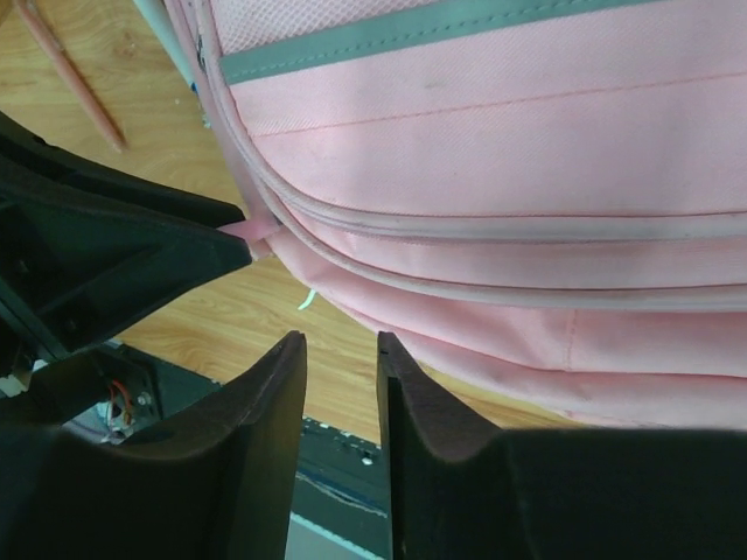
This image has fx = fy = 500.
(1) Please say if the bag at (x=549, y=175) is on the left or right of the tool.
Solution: Right.
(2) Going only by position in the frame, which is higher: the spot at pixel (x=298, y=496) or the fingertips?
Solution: The fingertips.
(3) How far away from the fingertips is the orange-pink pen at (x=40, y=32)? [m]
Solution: 0.396 m.
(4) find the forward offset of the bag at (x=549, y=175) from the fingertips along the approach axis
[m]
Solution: 0.023 m.
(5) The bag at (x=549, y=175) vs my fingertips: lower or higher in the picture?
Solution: Higher.
